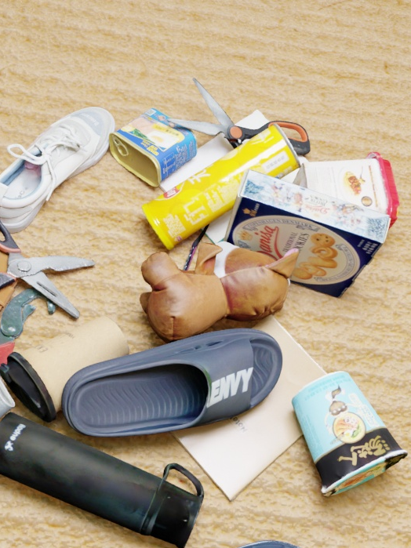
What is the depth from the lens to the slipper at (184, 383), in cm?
82.5
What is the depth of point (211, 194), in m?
0.932
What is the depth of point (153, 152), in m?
1.004
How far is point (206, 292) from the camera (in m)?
0.837
